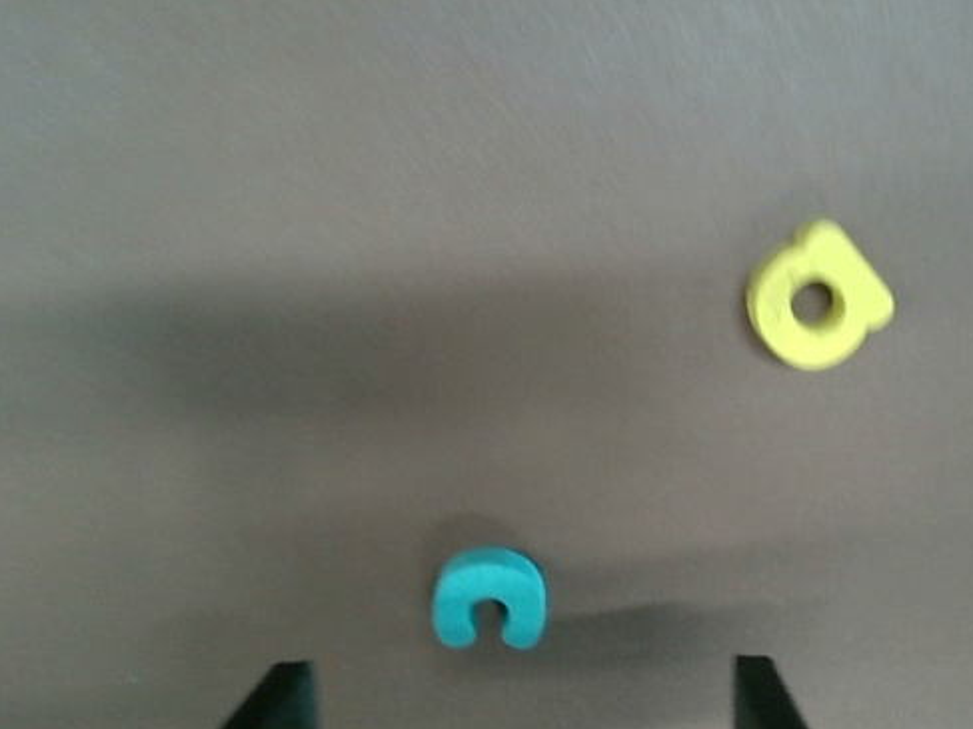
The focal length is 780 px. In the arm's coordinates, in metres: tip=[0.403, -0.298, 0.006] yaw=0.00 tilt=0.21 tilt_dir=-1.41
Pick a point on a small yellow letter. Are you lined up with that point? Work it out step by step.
Small yellow letter: pixel (820, 256)
Going straight down, the gripper lands at: (528, 639)
Offset right in the picture: about 0.060 m
Offset up in the picture: about 0.087 m
Picture right, in the arm's axes = (cos(yaw), sin(yaw)) = (cos(0.00), sin(0.00)) = (1.000, 0.000)
Picture up, in the arm's axes = (-sin(yaw), cos(yaw)) = (0.000, 1.000)
Move = offset right * picture right + offset up * picture up = 0.060 * (1.000, 0.000) + 0.087 * (0.000, 1.000) = (0.060, 0.087) m
Target = tip + move = (0.403, -0.298) + (0.060, 0.087) = (0.463, -0.211) m
Length of the move = sqrt(0.060^2 + 0.087^2) = 0.106 m
Lined up (within 0.02 m)? 0.106 >= 0.02, so no
